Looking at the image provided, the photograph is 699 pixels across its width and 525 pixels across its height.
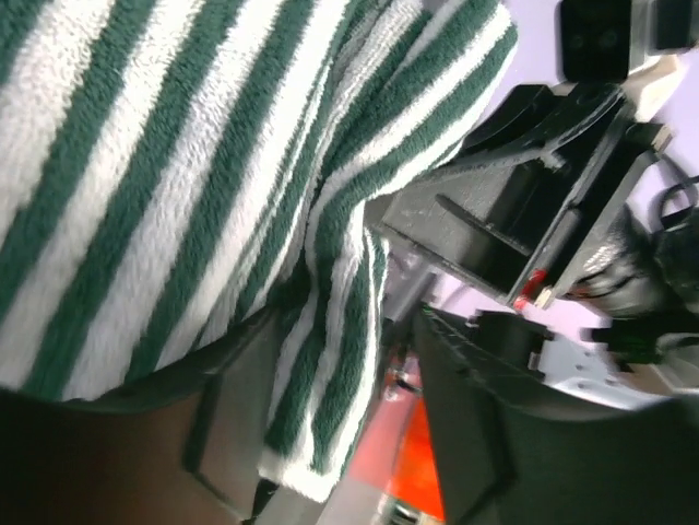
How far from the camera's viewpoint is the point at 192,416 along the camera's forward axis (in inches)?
2.75

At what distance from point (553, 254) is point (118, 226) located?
0.540 ft

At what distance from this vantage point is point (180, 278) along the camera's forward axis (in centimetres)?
10.4

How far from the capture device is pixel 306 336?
148 mm

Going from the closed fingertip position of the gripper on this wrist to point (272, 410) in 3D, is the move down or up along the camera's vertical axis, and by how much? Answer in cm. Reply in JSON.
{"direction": "down", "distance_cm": 2.8}

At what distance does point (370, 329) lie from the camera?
0.146m

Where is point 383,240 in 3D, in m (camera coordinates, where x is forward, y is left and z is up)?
(0.163, -0.013, 0.010)

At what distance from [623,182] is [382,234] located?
104mm

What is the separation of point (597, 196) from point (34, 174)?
192 millimetres

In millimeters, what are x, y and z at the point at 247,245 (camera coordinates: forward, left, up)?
(118, 29, 6)

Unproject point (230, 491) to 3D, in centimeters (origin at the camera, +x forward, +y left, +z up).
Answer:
(9.4, 2.7, -5.0)

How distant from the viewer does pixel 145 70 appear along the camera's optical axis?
8.7 cm

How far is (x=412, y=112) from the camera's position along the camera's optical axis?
0.436ft

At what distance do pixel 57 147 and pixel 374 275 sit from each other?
0.102 m

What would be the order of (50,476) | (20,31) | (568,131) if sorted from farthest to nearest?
(568,131)
(20,31)
(50,476)

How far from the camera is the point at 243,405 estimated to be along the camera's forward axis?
0.103 metres

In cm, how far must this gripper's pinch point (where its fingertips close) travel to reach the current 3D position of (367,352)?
1.3

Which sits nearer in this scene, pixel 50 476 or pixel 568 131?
pixel 50 476

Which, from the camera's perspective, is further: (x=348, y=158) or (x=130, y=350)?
(x=348, y=158)

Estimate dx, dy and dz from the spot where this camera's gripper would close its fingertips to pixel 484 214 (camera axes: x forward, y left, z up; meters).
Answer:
(0.026, -0.057, 0.041)

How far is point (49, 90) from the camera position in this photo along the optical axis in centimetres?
7.5

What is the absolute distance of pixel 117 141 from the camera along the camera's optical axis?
85mm

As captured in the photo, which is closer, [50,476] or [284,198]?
[50,476]

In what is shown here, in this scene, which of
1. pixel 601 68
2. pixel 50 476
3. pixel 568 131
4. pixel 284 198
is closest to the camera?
pixel 50 476

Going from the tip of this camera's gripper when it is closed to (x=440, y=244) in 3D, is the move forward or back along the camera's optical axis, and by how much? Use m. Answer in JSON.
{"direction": "forward", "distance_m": 0.023}

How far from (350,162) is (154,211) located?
0.211 feet

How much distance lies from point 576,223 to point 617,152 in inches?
1.31
